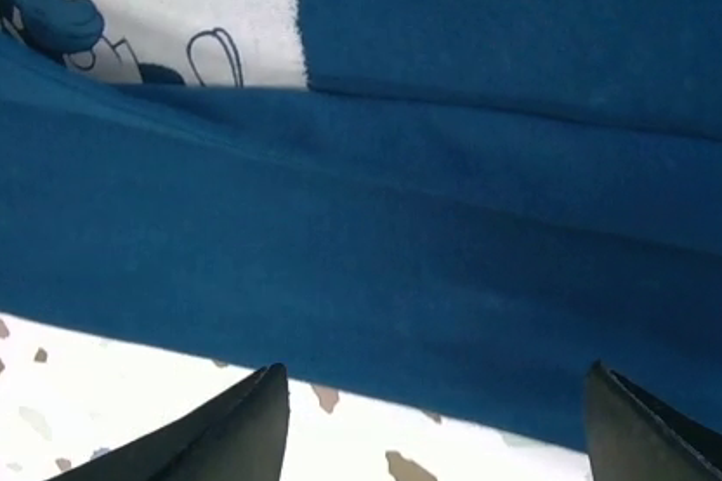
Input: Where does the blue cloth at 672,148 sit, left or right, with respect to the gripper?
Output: right
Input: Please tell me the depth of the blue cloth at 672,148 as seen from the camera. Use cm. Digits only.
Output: 14.7
